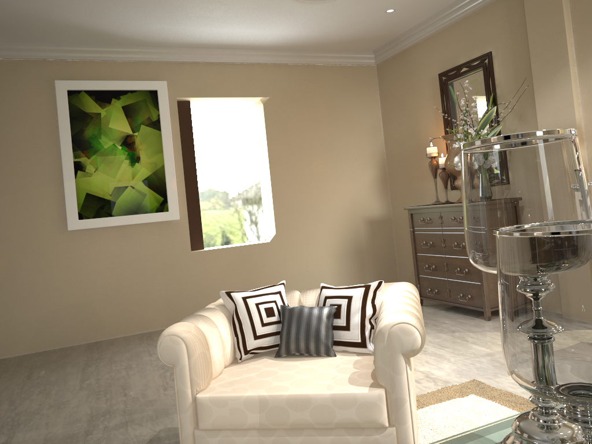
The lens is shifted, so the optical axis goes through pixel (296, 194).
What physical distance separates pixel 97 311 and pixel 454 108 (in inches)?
131

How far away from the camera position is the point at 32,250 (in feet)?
12.8

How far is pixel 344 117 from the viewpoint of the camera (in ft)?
16.6

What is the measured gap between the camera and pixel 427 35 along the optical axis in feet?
14.5

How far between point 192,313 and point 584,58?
3.45 metres

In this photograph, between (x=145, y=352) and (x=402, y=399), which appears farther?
(x=145, y=352)

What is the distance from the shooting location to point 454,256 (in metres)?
3.73

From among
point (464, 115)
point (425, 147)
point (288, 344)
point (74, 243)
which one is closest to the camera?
point (288, 344)

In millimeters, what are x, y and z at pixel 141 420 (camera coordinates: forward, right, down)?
(2326, -700, 1027)

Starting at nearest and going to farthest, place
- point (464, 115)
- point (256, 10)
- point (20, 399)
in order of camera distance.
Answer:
1. point (20, 399)
2. point (464, 115)
3. point (256, 10)

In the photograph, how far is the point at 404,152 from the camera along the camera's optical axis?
4.93m

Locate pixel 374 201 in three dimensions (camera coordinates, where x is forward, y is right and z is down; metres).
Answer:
(5.13, 0.79, 0.07)

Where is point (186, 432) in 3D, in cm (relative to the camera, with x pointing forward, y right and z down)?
(160, -34, 75)

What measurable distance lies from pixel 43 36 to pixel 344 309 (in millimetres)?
3300

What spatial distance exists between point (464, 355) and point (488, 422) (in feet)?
2.92

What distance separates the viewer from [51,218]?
398cm

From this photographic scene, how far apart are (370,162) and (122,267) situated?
100 inches

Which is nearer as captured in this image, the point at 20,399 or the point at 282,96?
the point at 20,399

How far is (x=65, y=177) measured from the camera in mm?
3981

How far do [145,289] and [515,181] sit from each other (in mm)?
3704

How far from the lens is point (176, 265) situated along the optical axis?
433 cm

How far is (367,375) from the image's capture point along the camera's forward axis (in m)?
1.60

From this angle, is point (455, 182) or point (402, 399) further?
point (455, 182)
